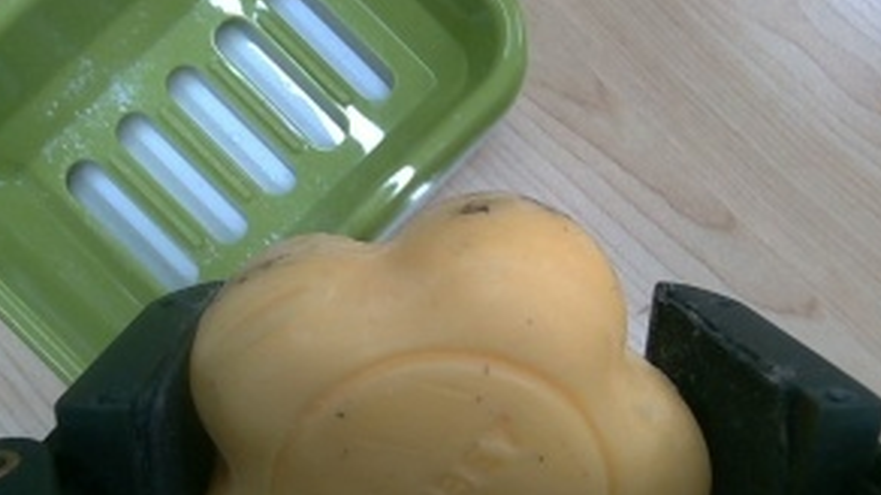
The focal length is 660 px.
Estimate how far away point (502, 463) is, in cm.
6.3
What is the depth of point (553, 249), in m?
0.06
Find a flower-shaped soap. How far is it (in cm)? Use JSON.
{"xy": [463, 469], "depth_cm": 6.4}
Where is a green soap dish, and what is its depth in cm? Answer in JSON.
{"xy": [194, 104], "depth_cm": 16.4}
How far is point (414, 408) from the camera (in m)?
0.06
